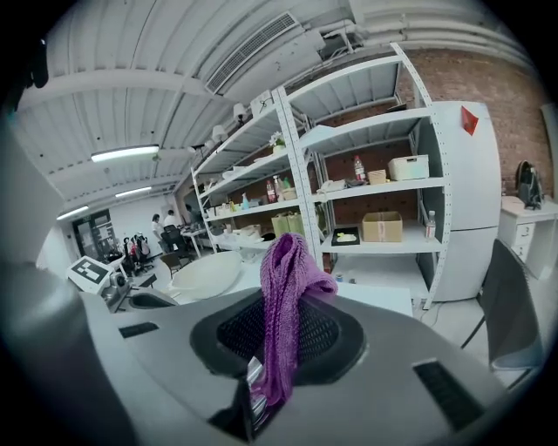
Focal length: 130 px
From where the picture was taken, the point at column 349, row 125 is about 0.664 meters away.
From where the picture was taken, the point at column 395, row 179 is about 0.688 meters away.
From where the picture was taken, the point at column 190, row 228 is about 3.707 meters away.
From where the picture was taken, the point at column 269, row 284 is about 0.089 meters away.
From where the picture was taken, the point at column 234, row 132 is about 2.059 meters away.
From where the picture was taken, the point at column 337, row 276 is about 1.124 meters away.
